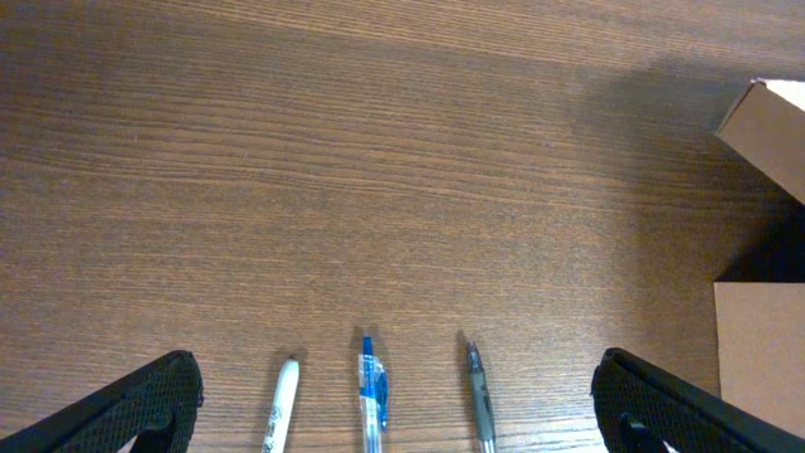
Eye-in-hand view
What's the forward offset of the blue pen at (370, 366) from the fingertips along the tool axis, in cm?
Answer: Approximately 11 cm.
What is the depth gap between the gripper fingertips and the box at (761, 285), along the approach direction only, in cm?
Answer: About 14 cm along the axis.
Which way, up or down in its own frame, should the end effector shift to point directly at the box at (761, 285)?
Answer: You'd move down.
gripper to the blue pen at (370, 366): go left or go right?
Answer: My answer: left.
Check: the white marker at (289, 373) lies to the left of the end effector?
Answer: Yep
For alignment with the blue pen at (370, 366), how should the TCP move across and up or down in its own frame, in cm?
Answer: Go 2 cm left and 10 cm down.
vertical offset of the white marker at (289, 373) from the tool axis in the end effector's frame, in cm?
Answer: You'd move 10 cm down.
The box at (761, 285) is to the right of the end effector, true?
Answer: Yep
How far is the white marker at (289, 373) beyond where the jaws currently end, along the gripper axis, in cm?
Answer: 10 cm in the pointing direction.
